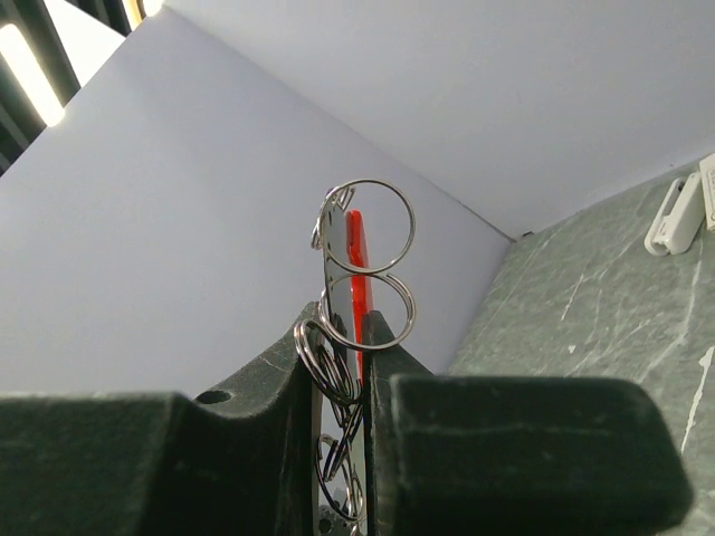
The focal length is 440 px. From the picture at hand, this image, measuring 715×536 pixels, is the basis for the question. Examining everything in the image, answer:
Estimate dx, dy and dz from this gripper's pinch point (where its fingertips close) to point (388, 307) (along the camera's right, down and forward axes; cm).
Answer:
(4.7, 6.8, 72.1)

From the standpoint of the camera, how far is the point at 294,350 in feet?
0.341

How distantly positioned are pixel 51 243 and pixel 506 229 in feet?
2.851

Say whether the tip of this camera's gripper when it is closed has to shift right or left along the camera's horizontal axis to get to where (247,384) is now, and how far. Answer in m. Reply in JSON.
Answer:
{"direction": "left", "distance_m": 0.019}

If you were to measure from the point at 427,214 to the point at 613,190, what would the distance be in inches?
14.09

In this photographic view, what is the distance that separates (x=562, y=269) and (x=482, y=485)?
728 mm

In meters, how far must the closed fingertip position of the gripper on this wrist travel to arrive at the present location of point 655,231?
0.487

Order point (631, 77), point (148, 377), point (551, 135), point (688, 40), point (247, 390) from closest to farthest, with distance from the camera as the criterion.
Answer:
point (247, 390), point (688, 40), point (631, 77), point (551, 135), point (148, 377)

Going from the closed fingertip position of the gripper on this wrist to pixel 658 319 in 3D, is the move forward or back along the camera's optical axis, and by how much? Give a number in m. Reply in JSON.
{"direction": "forward", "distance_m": 0.305}

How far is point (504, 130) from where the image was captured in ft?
2.353

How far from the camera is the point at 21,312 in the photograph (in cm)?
70.9

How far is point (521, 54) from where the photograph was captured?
58.8 centimetres

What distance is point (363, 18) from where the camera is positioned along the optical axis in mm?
667

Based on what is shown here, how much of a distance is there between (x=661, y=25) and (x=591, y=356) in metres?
0.374

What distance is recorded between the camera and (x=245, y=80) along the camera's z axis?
0.885m

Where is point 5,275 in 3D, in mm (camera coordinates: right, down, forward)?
(-593, 17, 713)

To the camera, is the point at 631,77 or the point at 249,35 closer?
the point at 631,77

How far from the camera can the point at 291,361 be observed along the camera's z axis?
96mm

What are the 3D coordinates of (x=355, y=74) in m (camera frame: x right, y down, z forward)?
(-0.018, -0.341, 0.782)

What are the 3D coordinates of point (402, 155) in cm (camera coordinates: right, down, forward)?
(7.7, -22.9, 92.2)

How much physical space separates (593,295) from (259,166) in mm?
626

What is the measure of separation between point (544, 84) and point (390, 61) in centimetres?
24.9

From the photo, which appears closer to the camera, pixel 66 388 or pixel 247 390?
pixel 247 390

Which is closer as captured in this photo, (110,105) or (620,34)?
(620,34)

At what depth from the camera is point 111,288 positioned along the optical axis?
29.48 inches

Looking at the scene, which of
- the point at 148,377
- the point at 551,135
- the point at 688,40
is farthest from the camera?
the point at 148,377

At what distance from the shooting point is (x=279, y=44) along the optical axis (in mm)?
811
